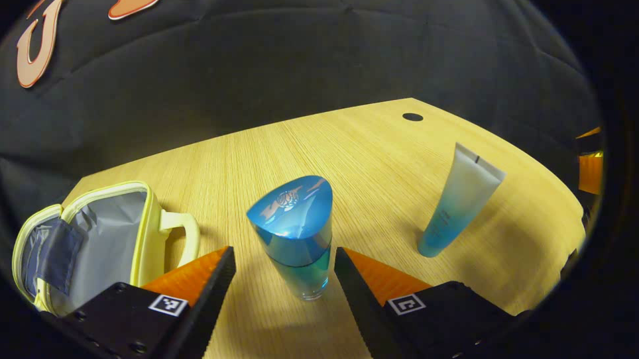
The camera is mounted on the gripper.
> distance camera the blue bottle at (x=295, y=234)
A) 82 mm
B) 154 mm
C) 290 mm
A
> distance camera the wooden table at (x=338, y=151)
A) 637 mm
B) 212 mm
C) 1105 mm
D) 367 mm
D
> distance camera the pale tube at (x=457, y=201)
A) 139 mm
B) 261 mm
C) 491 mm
A
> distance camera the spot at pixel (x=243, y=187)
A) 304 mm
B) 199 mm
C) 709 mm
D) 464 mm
A
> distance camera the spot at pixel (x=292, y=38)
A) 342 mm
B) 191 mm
A
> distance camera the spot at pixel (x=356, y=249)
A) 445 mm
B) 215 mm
B
